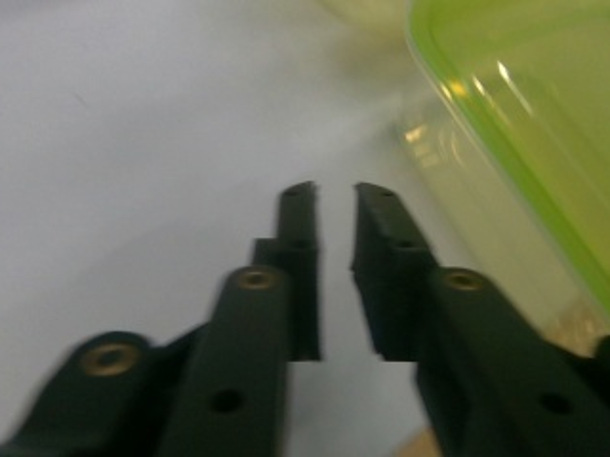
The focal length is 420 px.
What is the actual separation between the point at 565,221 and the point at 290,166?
0.111m

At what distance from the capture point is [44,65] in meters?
0.150

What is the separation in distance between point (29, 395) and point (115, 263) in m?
0.041

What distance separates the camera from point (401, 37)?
0.185 metres

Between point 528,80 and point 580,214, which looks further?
point 528,80

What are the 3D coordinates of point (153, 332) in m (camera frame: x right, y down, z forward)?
(-0.045, 0.031, 0.123)

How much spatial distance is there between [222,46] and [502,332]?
0.498ft

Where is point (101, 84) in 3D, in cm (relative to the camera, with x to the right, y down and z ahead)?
(-7.4, -5.3, 15.1)

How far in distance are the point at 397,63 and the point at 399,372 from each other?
0.127m

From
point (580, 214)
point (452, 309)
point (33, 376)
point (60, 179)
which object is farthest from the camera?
point (580, 214)

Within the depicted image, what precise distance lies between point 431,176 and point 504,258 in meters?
0.040

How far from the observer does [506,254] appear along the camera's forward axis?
153 mm

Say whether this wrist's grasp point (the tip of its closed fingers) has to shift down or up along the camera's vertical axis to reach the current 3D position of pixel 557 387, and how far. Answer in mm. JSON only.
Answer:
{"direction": "down", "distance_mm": 18}

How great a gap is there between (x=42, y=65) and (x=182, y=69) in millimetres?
49

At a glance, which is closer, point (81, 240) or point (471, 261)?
point (81, 240)

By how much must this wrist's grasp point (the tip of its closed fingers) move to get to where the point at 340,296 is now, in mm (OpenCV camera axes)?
(1, 20, 25)

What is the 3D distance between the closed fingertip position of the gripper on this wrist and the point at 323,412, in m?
0.054

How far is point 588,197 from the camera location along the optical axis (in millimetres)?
169

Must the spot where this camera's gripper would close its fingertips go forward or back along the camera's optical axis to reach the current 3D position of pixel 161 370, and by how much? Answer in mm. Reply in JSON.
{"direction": "back", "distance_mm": 53}

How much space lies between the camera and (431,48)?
0.185 m

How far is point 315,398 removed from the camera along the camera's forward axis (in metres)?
0.123

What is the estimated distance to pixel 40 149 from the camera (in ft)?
0.453

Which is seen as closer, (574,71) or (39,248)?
(39,248)

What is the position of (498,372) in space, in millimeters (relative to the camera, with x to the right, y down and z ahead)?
(26, 19, 54)

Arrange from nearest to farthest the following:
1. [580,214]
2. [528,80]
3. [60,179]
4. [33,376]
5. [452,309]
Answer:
[452,309] → [33,376] → [60,179] → [580,214] → [528,80]

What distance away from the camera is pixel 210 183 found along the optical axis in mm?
143

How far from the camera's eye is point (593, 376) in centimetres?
6.1
